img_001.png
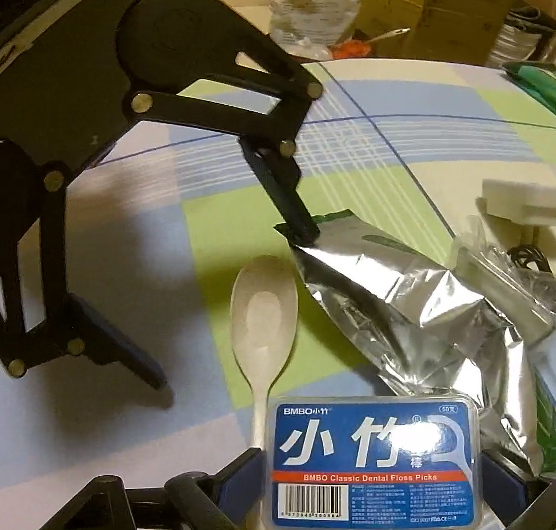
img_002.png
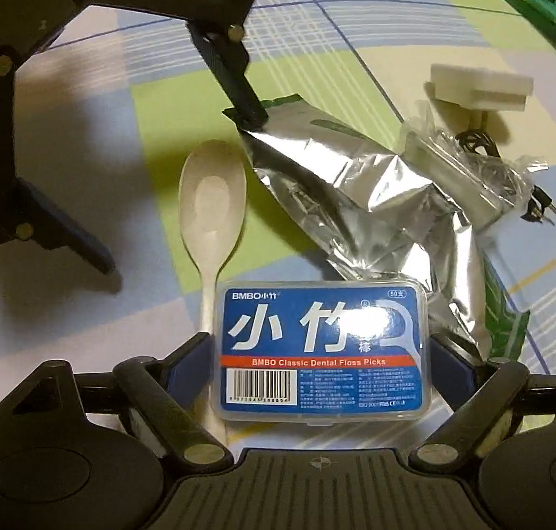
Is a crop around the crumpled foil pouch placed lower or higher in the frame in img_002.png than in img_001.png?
higher
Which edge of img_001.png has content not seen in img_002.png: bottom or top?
top
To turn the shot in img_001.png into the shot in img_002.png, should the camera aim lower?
yes
